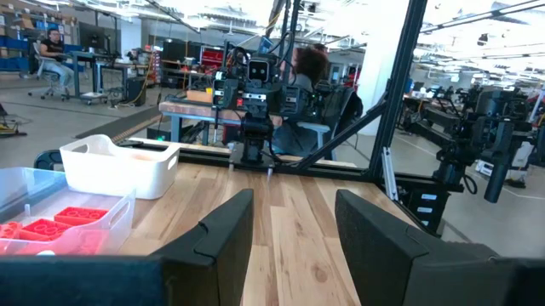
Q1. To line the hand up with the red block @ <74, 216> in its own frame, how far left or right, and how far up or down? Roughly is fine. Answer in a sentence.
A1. The gripper should go 30cm left and 16cm down.

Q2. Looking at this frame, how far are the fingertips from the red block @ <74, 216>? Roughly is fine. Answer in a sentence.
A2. I'd put it at 42cm.

